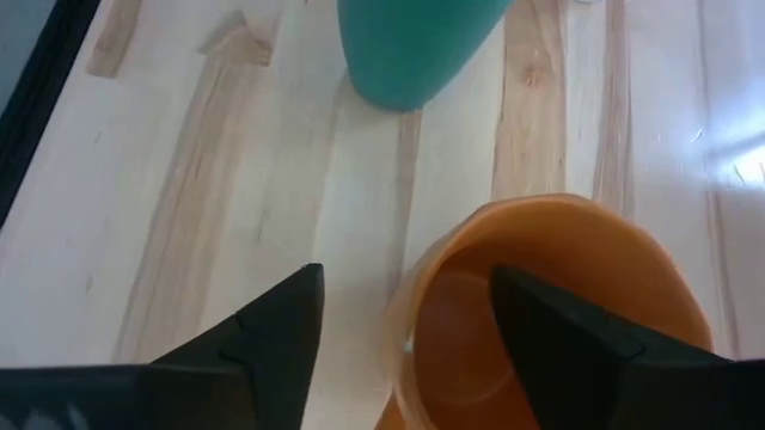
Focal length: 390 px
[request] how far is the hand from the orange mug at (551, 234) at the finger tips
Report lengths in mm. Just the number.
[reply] 51
